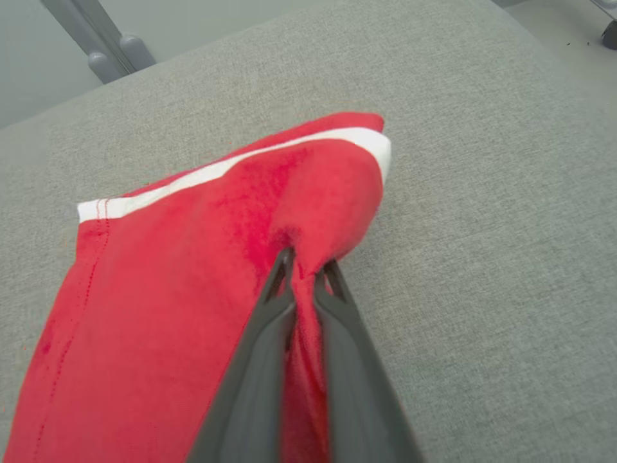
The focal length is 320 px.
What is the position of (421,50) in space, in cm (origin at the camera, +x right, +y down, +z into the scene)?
(8.7, -13.9, 24.3)

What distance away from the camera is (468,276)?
0.170 metres

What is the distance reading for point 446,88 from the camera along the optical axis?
8.83 inches

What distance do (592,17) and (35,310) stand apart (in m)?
1.047

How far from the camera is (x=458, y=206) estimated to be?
0.612 feet

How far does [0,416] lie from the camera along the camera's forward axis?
163 mm

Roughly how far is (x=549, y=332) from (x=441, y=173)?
100 millimetres

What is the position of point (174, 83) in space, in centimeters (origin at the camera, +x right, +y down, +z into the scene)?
(-11.7, -13.0, 26.9)

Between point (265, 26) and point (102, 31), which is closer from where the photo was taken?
point (265, 26)

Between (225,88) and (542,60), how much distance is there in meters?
0.241

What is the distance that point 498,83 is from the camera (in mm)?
224

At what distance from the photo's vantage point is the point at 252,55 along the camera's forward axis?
26.7 centimetres

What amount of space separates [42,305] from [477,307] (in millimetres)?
254

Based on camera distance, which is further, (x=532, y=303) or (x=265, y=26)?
(x=265, y=26)

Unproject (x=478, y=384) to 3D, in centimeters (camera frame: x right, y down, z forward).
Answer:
(8.0, 7.2, 15.1)

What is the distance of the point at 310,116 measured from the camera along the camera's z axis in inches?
8.84

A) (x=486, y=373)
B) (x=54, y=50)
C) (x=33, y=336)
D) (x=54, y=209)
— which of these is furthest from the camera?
(x=54, y=50)

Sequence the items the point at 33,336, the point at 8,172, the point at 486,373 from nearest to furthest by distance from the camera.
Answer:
1. the point at 486,373
2. the point at 33,336
3. the point at 8,172

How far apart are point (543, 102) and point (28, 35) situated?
0.700m

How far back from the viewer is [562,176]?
0.190 meters

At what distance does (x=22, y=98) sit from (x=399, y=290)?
0.743 meters

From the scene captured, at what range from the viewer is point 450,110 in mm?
216
